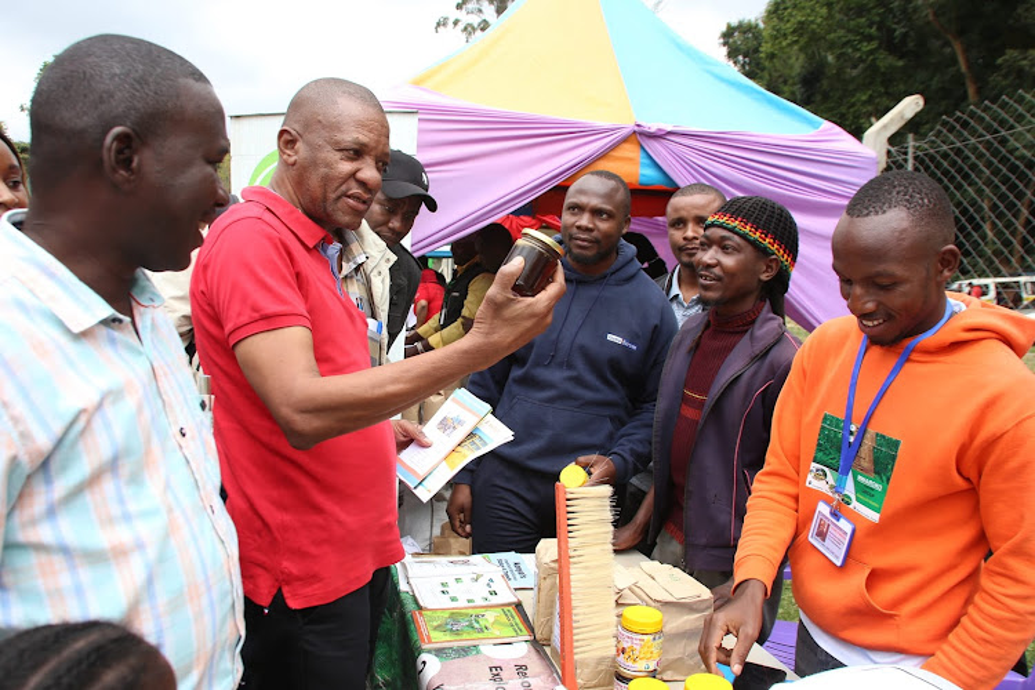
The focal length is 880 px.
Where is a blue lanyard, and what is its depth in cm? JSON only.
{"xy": [861, 429], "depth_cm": 152.6}
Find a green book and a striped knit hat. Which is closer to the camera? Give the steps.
Green book: pixel (469, 627), depth ~ 171.8 cm
Striped knit hat: pixel (761, 228), depth ~ 212.2 cm
Compare the depths: 171.8 < 212.2
Closer to the camera: green book
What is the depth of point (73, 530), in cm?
100.7
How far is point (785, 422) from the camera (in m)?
1.709
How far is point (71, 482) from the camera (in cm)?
99.9
